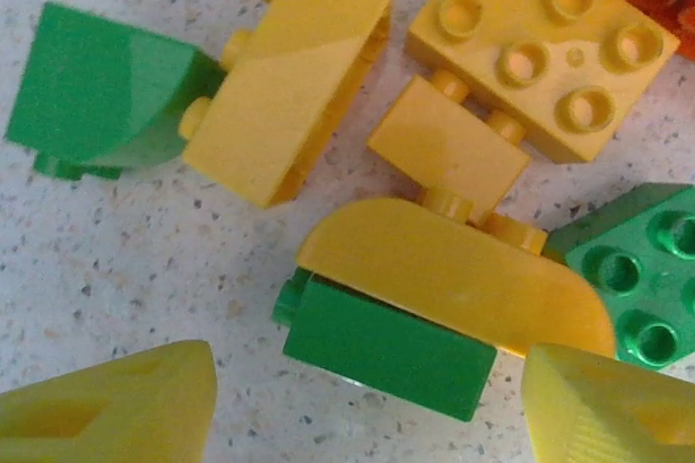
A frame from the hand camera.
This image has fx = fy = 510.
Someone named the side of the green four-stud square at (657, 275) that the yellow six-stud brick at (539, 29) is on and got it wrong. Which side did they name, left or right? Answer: right
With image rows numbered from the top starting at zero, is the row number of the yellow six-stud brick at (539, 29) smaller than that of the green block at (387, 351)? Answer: yes
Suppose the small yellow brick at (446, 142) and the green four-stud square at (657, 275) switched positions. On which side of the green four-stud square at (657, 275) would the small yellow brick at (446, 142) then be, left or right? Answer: right
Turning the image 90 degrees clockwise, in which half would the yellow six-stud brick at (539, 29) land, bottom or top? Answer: bottom
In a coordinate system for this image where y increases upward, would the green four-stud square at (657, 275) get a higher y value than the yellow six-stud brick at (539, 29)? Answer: no
